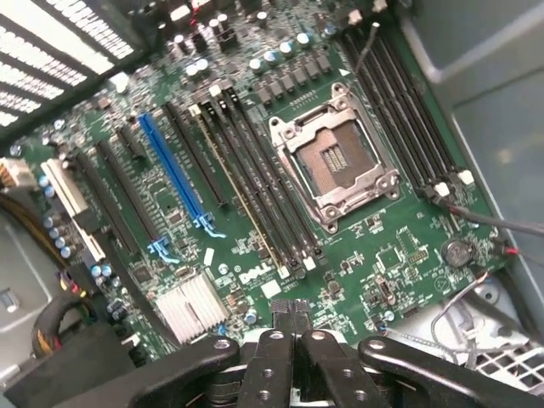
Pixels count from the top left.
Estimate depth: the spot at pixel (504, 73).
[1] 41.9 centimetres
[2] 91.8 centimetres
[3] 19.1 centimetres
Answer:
3
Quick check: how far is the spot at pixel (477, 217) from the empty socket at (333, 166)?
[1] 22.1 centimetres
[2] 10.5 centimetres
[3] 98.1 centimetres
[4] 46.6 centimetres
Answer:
2
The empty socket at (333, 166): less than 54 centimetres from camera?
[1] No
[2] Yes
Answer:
2
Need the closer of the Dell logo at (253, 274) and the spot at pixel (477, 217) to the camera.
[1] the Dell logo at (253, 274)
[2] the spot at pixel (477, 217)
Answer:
2
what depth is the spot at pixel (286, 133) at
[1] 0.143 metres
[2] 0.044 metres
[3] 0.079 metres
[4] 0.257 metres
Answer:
4
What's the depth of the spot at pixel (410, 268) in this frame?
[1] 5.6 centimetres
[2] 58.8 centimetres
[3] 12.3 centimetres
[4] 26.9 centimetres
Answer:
4
